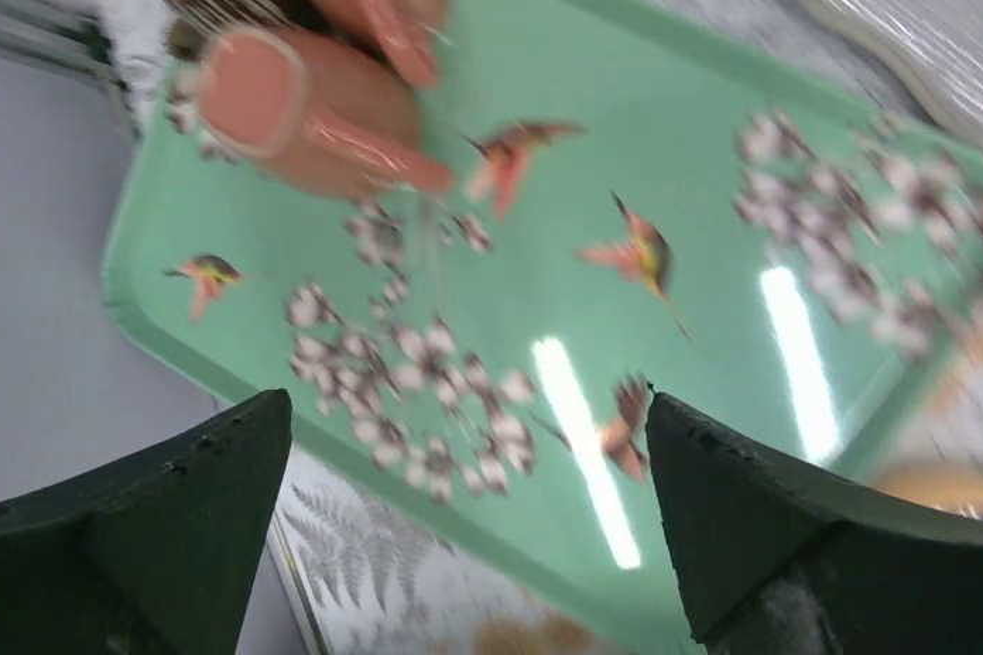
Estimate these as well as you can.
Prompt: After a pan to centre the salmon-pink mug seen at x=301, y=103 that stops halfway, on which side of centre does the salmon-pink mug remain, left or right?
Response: Left.

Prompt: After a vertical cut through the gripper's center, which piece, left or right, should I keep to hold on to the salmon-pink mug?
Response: Left.

